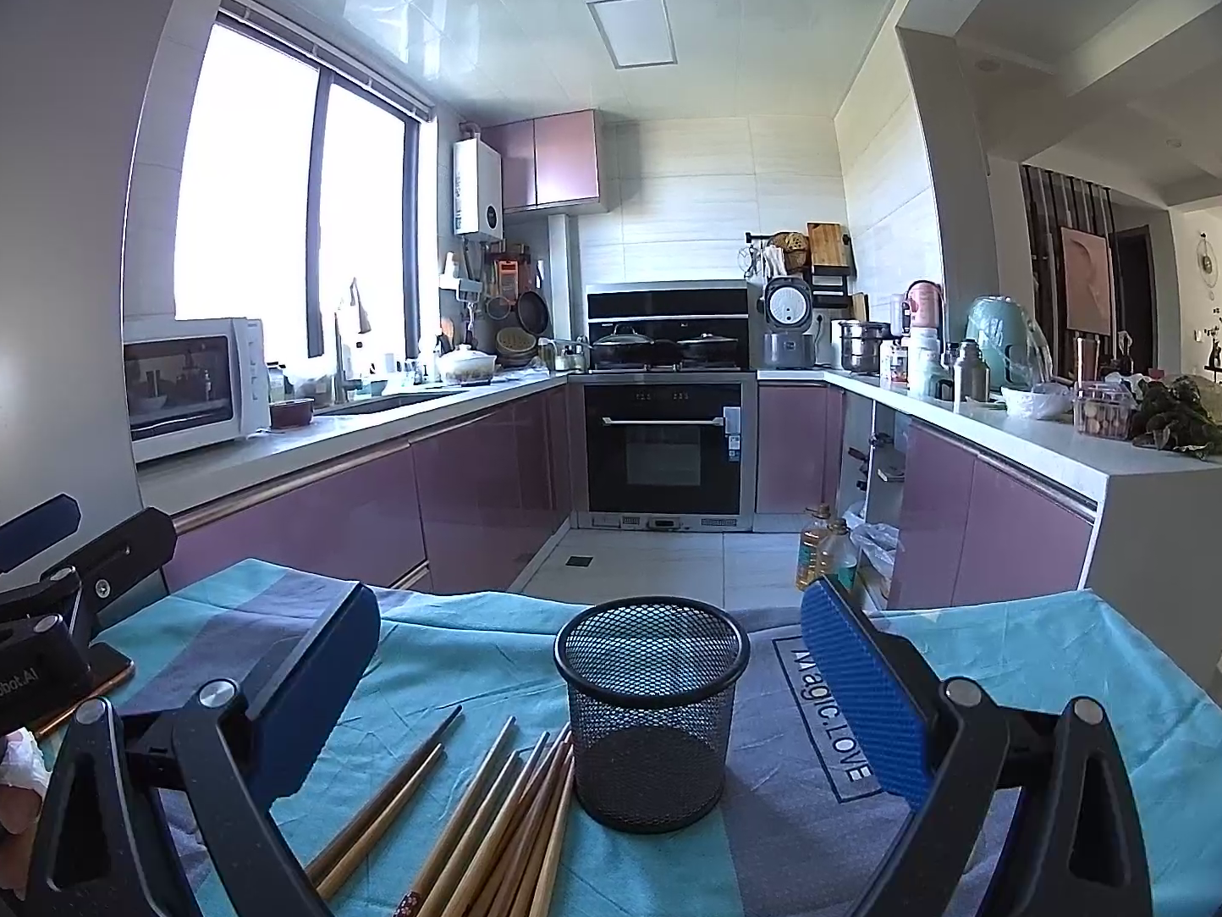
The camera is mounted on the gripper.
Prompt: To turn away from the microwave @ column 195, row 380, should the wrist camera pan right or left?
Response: right

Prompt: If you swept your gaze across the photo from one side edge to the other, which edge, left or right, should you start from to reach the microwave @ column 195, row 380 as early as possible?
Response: left

